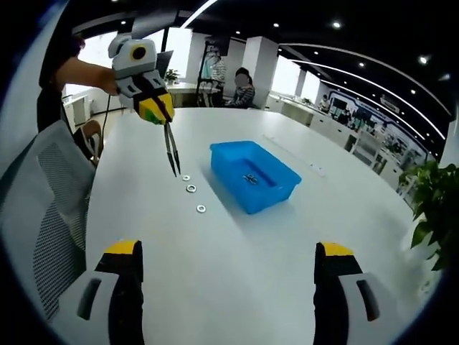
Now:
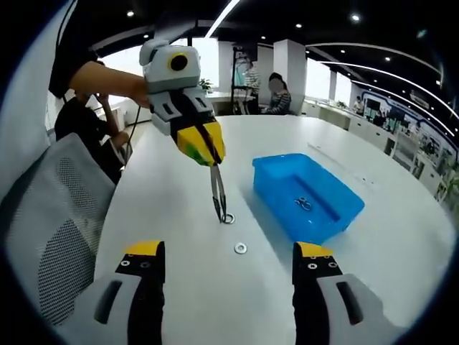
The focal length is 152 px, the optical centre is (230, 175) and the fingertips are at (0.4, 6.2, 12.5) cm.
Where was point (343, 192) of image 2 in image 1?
[283, 170]
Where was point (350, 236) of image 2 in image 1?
[292, 205]
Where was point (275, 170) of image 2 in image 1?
[228, 154]
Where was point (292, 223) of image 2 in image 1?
[240, 191]
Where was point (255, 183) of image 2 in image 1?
[212, 164]
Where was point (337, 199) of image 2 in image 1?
[278, 175]
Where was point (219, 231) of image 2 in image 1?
[184, 198]
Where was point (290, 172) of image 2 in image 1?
[241, 156]
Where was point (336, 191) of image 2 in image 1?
[277, 169]
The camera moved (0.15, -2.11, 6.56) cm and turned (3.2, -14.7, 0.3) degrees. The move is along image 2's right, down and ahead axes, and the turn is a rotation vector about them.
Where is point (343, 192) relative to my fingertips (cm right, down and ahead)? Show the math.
Same point in image 1: (283, 170)
Lens distortion: too large to triangulate
Depth by eye ≈ 19.2 cm
Right of the camera ≈ 18.2 cm
Down from the camera ≈ 2.8 cm
Offset = (right, down, depth) - fingertips = (18.2, 2.8, 19.2) - (0.4, 6.2, 12.5) = (17.8, -3.4, 6.7) cm
If I closed now, would that point be between the fingertips? no
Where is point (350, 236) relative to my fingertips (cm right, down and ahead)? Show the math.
Same point in image 1: (292, 205)
Lens distortion: too large to triangulate
Depth by eye ≈ 16.7 cm
Right of the camera ≈ 18.8 cm
Down from the camera ≈ 9.6 cm
Offset = (right, down, depth) - fingertips = (18.8, 9.6, 16.7) - (0.4, 6.2, 12.5) = (18.4, 3.4, 4.2) cm
If I closed now, would that point be between the fingertips? no
